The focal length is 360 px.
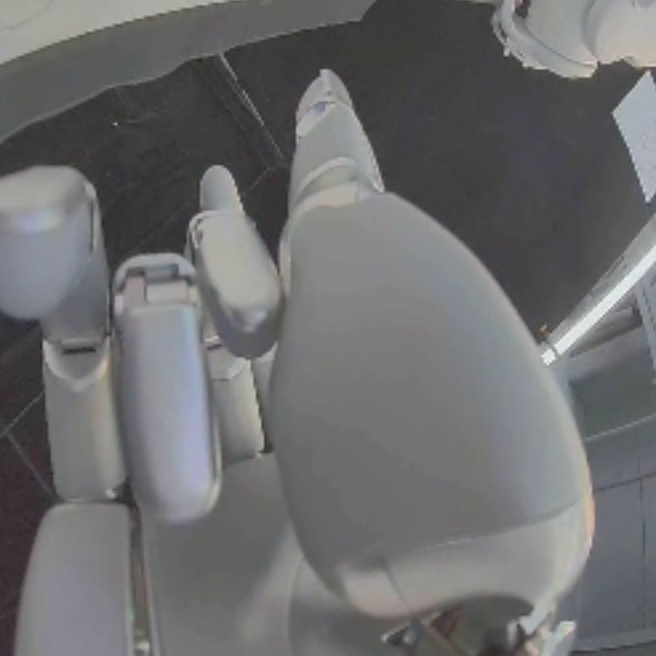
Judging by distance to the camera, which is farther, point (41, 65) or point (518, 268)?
point (518, 268)

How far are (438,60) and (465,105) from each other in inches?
5.26

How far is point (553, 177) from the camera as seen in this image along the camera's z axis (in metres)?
0.96

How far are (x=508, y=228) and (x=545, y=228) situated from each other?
5.34 inches

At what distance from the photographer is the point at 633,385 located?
239.1 cm

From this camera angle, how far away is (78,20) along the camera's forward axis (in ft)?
0.52

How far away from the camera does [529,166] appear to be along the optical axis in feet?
3.13

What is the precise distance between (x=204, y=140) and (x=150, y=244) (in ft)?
0.79

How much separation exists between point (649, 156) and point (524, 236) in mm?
549

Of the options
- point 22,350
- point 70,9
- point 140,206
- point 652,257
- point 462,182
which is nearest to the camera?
point 70,9

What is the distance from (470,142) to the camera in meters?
0.95

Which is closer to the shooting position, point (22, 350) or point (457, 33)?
point (22, 350)

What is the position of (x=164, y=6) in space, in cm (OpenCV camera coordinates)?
(-13.2, -19.6, 21.5)

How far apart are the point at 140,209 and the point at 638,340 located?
3.46 m

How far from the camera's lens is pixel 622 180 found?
0.93 meters

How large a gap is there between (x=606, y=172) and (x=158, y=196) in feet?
4.33

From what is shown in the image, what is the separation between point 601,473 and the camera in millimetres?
2524

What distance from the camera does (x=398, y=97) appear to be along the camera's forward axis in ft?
3.02

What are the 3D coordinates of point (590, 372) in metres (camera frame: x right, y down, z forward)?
(2.128, 0.383, 2.517)

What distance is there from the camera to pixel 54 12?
0.14m

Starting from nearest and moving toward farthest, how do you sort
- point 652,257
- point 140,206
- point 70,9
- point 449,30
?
point 70,9 < point 140,206 < point 449,30 < point 652,257

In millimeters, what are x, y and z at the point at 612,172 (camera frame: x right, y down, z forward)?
(952, -366, 925)

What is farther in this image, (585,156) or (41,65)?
(585,156)
